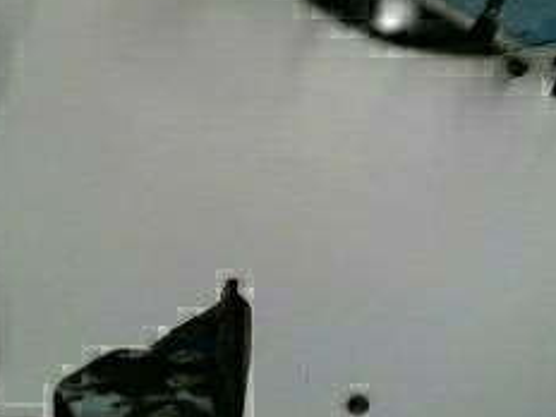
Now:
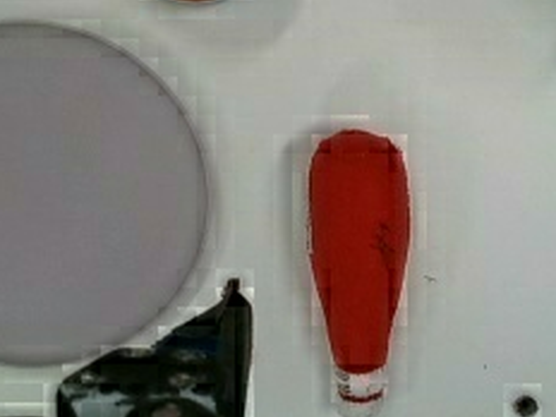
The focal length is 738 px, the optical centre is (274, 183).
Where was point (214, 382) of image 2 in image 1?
on the gripper
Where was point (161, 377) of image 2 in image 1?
on the gripper
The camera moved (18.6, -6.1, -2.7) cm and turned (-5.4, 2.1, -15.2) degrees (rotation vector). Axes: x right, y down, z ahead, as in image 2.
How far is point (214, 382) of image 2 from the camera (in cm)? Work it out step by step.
Match in image 1: it moves with the camera, so can't triangulate
Depth by eye ~ 11.3 cm
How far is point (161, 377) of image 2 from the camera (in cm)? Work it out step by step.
Match in image 1: it moves with the camera, so can't triangulate
Depth by eye ~ 11.5 cm
